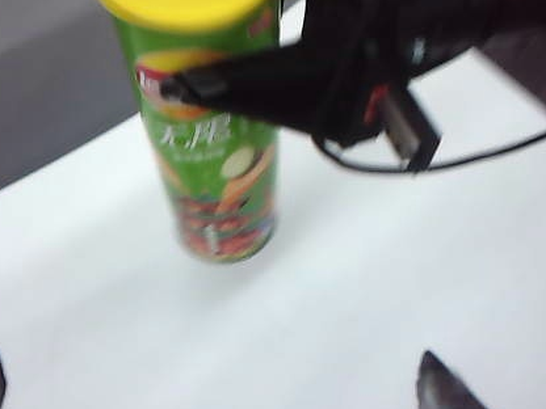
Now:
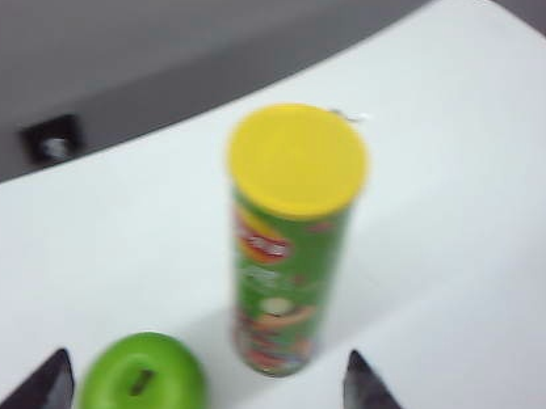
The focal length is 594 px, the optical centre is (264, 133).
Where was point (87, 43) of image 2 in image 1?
out of view
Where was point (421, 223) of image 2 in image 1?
[328, 251]
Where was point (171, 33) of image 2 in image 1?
[23, 5]
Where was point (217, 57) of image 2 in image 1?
[81, 24]
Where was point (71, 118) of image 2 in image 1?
out of view
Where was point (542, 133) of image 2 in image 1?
hidden
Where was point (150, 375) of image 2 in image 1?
out of view
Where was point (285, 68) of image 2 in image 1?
hidden
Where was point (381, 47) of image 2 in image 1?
hidden
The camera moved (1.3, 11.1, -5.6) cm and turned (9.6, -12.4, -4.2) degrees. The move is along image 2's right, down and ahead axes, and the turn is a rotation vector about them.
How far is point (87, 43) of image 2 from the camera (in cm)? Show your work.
In image 1: out of view, so can't triangulate
Estimated depth ≈ 88.0 cm
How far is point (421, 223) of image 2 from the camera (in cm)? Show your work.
In image 1: (328, 251)
Lens distortion: small
Corrected for the turn = (328, 251) rotated by (-9.6, 12.4, 4.2) degrees = (457, 378)
Disparity in y = 378 − 223 = 155 px
Pixels from centre = 378 − 133 = 245 px
Depth = (focal length × move down − pixels from centre × move ahead) ÷ disparity = (594 × 11.1 − 245 × (-5.6)) ÷ 155 = (6593.4 − (-1372)) ÷ 155 = 7965.4 ÷ 155 = 51.4 cm
